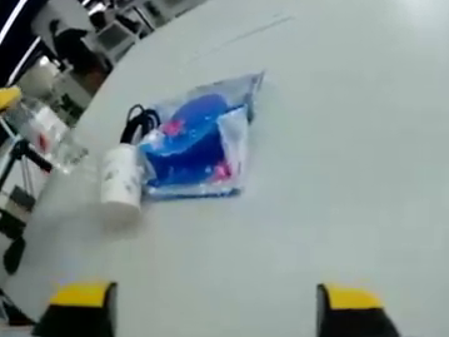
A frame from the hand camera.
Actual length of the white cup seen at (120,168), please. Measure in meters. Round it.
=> 0.10 m
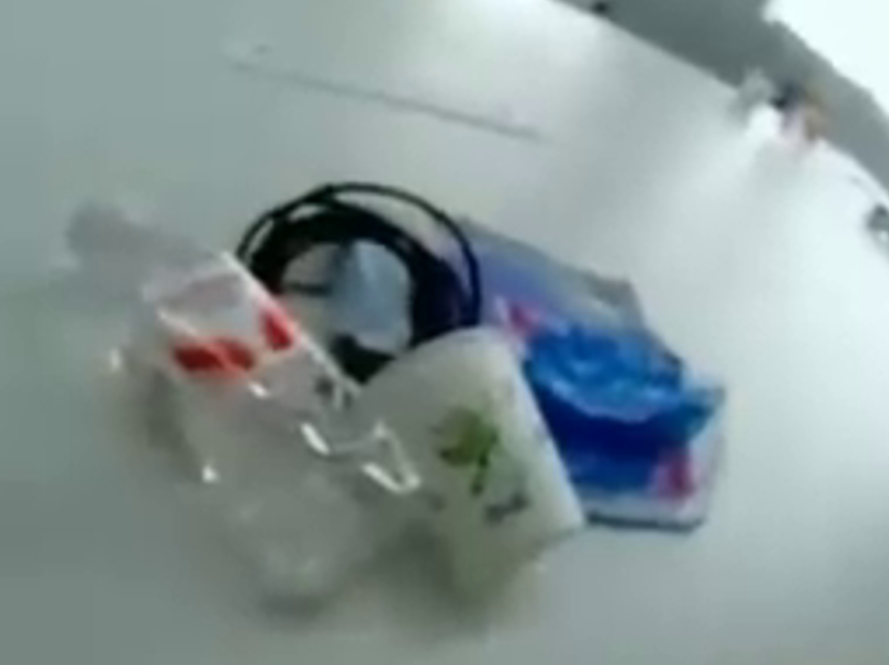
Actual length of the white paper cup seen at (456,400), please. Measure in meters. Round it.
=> 0.08 m
